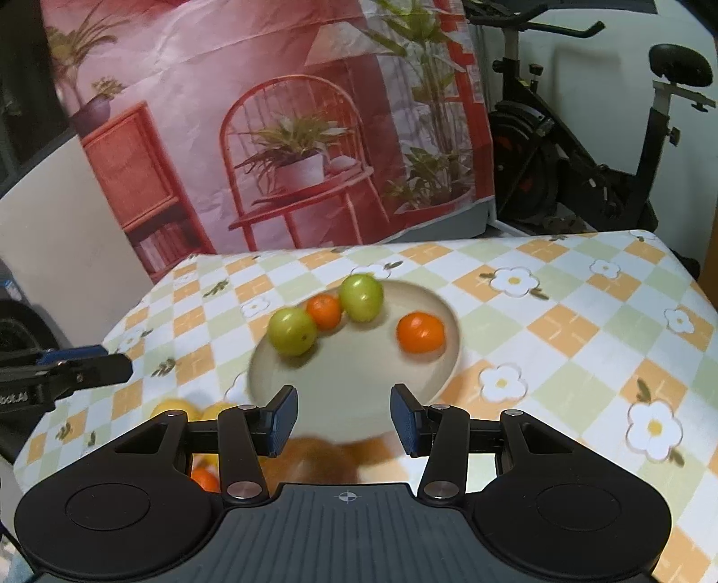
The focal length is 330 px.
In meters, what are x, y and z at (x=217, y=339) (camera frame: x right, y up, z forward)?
(-0.162, -0.033, 0.406)

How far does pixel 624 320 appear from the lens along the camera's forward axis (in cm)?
24.3

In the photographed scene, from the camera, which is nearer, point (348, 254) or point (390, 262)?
point (390, 262)

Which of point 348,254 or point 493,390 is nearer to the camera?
point 493,390

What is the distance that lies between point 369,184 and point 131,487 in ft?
3.402

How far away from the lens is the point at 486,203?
1.192m

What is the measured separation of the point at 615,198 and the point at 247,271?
3.416 ft

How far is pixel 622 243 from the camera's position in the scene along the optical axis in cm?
33.1

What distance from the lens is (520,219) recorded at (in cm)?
121.3

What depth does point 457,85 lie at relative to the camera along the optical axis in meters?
0.891

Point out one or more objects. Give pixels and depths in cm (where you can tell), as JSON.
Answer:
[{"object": "small orange", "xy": [204, 478], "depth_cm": 22.0}, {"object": "beige plate", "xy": [350, 386], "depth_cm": 28.9}, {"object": "green fruits", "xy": [292, 332], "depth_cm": 31.7}, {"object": "yellow fruits", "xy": [173, 406]}]

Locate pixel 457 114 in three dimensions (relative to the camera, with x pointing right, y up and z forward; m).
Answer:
(0.383, 0.679, 0.947)

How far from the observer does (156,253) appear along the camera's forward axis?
823 mm

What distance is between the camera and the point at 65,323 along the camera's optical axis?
40.93 inches

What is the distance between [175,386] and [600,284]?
501mm

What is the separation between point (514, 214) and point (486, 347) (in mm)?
1192

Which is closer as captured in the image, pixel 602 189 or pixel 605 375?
pixel 605 375

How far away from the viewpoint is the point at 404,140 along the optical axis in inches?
37.31
